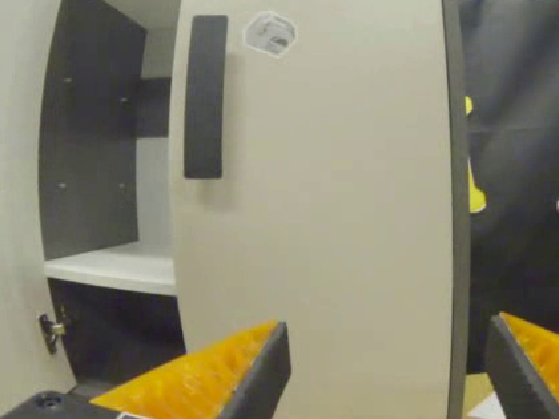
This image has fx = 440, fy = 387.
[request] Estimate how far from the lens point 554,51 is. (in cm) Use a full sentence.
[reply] The range from the camera to point 554,51 is 76 centimetres.
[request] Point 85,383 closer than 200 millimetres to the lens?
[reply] No
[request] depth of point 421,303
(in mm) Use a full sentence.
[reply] Point 421,303 lies at roughly 376 millimetres from the camera.
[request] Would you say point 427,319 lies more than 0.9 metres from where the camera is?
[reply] No
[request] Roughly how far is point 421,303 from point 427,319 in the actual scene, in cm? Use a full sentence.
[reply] From point 421,303 to point 427,319 it is 2 centimetres.
